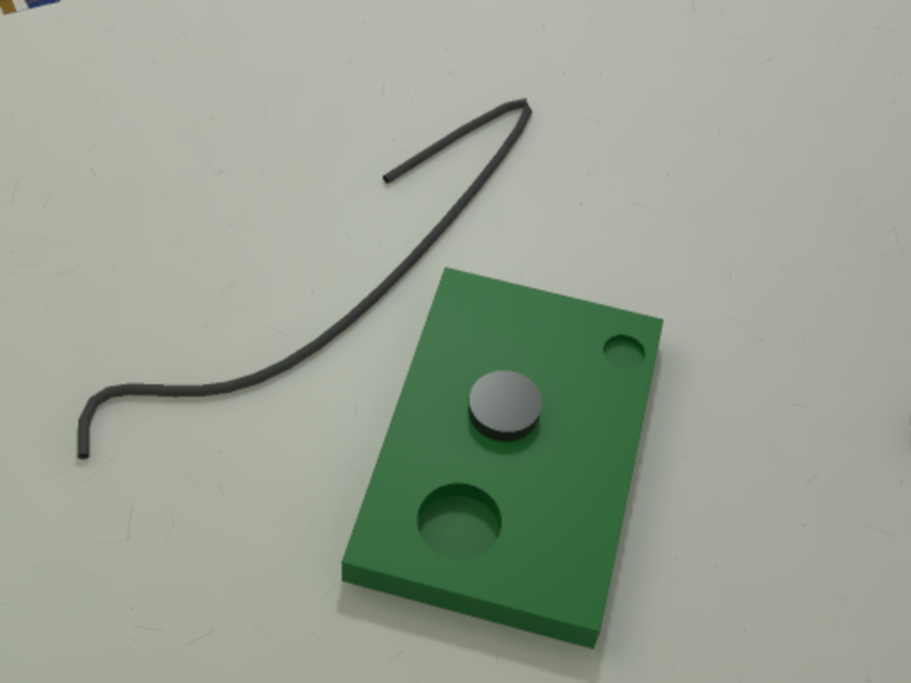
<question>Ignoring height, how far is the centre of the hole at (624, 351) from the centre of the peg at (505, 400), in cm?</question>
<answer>7.3 cm</answer>
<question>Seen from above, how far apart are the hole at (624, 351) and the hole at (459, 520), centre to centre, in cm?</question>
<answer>12.9 cm</answer>
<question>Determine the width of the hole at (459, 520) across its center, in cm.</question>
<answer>3.9 cm</answer>
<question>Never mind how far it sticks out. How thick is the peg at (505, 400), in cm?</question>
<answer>3.5 cm</answer>
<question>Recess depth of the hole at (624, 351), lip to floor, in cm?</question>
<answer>0.5 cm</answer>
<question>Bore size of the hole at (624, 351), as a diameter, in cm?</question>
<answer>2.2 cm</answer>
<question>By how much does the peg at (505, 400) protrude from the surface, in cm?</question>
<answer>1.0 cm</answer>
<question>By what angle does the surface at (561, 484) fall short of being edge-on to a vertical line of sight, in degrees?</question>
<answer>90°</answer>
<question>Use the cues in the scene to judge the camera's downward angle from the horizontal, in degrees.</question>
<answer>54°</answer>
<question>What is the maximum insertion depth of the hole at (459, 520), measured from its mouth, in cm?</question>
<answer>1.2 cm</answer>
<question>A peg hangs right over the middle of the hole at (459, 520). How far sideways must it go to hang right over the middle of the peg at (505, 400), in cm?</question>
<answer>6.4 cm</answer>
